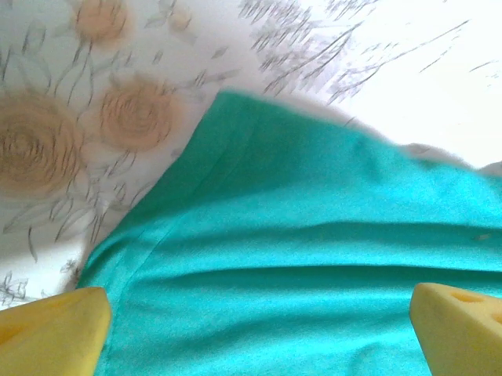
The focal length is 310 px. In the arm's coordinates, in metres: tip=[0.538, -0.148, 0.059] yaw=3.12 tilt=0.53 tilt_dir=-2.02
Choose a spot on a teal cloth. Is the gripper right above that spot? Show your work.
Teal cloth: pixel (274, 254)
Going straight down, the gripper lands at: (239, 273)
Offset right in the image ≈ 0.016 m
Offset up in the image ≈ 0.007 m
Image right, in the arm's axes = (cos(yaw), sin(yaw)) = (cos(3.12), sin(3.12)) = (-1.000, 0.022)
Image up, in the arm's axes = (-sin(yaw), cos(yaw)) = (-0.022, -1.000)
Move = offset right * image right + offset up * image up = 0.016 * (-1.000, 0.022) + 0.007 * (-0.022, -1.000) = (-0.016, -0.007) m
New position = tip + move = (0.538, -0.148) + (-0.016, -0.007) = (0.522, -0.155) m
Length of the move = sqrt((-0.016)^2 + (-0.007)^2) = 0.017 m
Lined up (within 0.02 m)? 0.017 < 0.02, so yes
